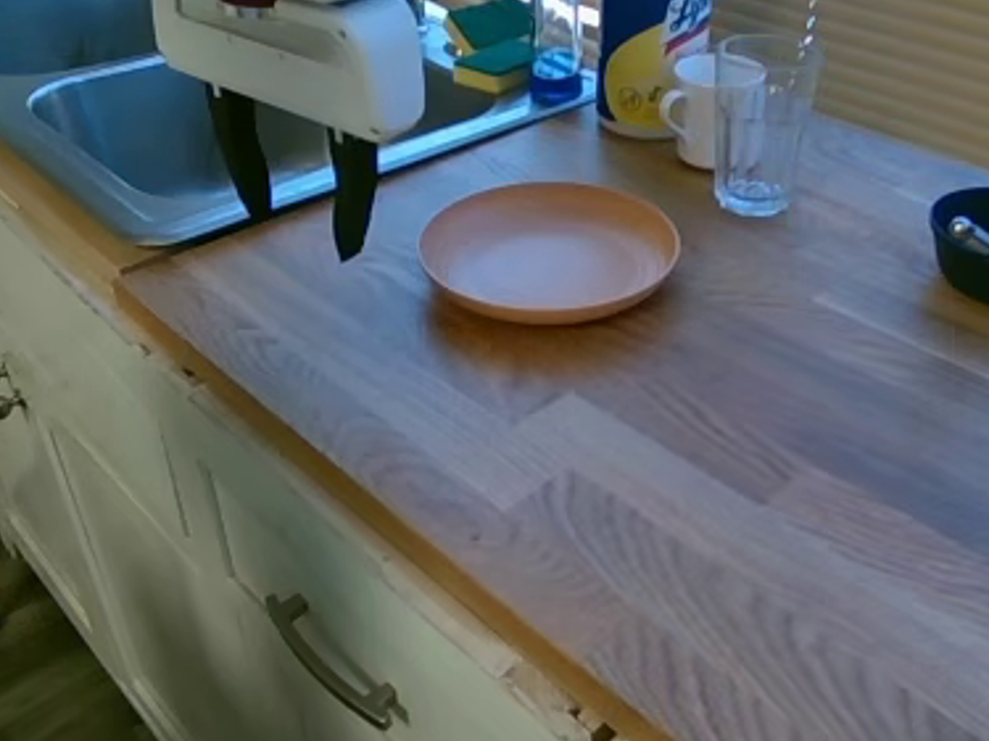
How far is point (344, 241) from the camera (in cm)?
64.1
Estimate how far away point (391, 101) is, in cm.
56.1
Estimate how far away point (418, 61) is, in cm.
57.0
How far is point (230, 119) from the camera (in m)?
0.657
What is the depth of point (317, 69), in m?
0.576
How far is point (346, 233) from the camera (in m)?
0.638
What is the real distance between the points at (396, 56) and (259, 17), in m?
0.095
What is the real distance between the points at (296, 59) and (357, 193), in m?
0.088
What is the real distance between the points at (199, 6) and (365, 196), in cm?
14.8
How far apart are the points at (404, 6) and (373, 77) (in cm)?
4.5
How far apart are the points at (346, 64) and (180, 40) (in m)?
0.148
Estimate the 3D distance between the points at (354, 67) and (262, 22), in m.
0.078
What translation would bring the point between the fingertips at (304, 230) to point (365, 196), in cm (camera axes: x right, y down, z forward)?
4.8, -1.9, -4.3
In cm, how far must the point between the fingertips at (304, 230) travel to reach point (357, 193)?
7.1
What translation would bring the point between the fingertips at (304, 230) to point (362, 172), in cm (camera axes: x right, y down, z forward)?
5.0, -3.2, -5.7
